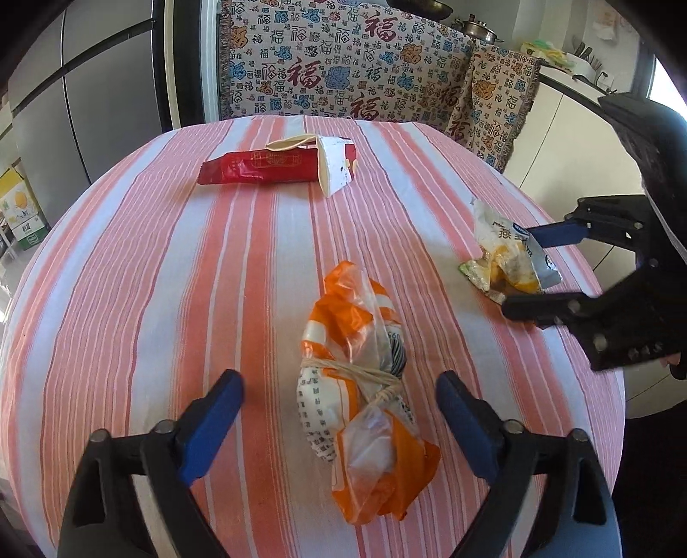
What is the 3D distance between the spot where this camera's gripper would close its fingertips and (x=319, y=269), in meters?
0.061

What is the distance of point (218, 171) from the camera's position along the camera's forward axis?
7.70 inches

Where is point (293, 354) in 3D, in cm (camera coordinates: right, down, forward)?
(-2.2, 3.3, 13.2)

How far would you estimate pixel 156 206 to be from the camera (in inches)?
7.88

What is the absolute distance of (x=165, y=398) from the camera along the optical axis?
4.33 inches

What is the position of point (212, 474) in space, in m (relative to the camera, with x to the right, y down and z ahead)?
(-0.058, 0.086, 0.089)

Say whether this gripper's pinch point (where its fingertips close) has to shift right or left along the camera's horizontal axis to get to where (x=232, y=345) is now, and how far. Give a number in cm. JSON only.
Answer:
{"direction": "left", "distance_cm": 5.6}

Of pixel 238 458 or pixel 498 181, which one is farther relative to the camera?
pixel 498 181

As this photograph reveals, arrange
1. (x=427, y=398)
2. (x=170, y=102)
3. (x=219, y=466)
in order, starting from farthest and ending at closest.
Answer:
(x=170, y=102) > (x=427, y=398) > (x=219, y=466)

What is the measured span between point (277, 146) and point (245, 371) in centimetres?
17.2

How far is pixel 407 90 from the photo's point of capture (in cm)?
77.7

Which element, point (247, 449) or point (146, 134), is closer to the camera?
point (247, 449)

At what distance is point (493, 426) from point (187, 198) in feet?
0.890

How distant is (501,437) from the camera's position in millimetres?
59

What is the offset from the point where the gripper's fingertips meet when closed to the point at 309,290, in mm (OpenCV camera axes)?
(-16, -35, 26)

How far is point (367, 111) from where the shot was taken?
0.842 metres

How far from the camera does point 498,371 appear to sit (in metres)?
0.134

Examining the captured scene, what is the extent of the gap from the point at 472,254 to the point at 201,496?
0.799 feet

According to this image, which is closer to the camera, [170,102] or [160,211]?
[160,211]

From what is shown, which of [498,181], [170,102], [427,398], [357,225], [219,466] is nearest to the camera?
[219,466]

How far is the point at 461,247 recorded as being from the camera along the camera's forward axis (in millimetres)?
199

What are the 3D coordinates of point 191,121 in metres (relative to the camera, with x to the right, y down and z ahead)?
(-0.510, -0.593, 0.676)

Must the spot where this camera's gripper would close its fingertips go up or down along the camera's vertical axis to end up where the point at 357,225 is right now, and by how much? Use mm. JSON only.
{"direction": "up", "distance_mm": 84}

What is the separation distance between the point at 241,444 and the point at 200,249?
13.3 cm

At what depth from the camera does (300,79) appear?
0.693 meters

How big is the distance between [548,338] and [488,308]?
0.063 metres

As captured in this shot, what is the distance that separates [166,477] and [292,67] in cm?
101.8
